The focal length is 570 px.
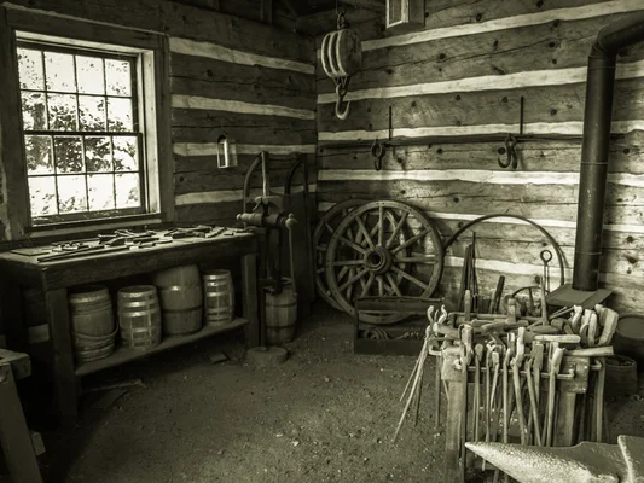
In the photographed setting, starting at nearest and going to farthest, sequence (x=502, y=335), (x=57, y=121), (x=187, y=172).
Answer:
(x=502, y=335) → (x=57, y=121) → (x=187, y=172)

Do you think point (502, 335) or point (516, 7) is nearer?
point (502, 335)

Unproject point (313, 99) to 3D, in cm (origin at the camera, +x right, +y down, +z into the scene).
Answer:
(-10, -171, 686)

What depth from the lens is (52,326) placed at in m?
3.83

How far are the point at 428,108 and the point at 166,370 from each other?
12.1 ft

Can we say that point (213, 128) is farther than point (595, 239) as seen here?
Yes

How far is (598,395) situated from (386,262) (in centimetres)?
330

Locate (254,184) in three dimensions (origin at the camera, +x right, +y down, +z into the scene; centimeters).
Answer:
(-74, -62, 621)

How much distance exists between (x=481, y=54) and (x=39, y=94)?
13.1 ft

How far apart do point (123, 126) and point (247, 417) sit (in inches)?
112

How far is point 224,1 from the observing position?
5731mm

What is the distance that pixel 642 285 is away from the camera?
16.2ft

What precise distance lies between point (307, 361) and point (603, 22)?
389 cm

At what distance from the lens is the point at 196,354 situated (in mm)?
5322

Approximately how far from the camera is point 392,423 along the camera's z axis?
3976 millimetres

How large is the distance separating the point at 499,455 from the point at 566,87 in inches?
172

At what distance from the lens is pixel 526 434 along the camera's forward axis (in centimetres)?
279

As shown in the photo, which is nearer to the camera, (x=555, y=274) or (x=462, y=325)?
(x=462, y=325)

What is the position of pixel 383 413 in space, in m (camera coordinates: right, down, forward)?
(0.45, 1.25, 4.13)

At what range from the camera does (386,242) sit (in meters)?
6.34

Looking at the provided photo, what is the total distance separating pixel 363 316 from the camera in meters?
5.78

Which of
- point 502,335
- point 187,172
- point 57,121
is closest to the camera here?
point 502,335

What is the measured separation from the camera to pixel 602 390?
2.88 metres
